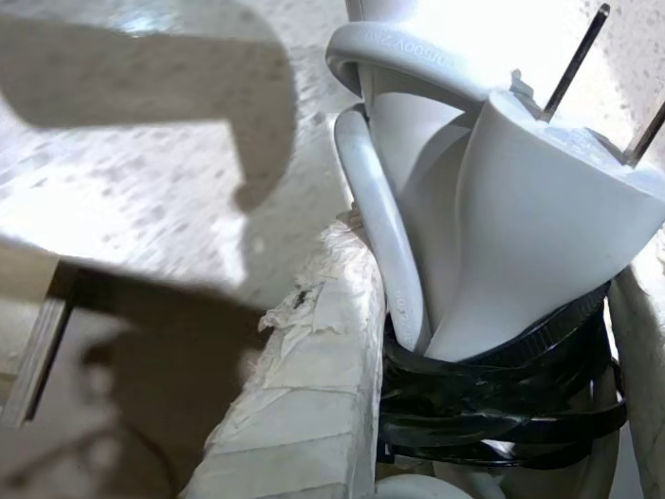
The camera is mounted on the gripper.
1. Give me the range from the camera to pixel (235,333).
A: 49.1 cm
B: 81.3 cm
B
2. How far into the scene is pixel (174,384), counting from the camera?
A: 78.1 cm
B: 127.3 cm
A
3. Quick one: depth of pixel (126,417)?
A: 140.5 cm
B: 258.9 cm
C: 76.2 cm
C
